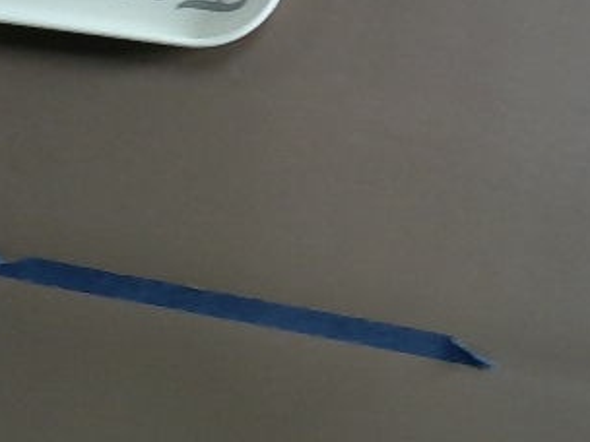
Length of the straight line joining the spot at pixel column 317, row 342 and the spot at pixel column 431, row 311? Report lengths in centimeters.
approx. 4.6 centimeters
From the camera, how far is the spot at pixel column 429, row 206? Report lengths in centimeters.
approx. 34.7 centimeters
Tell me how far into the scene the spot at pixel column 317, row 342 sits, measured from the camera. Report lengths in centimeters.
approx. 34.9 centimeters
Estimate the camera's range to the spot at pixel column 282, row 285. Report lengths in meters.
approx. 0.349 meters
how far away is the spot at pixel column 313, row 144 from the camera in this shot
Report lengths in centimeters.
approx. 34.7 centimeters
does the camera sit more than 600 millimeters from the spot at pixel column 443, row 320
no
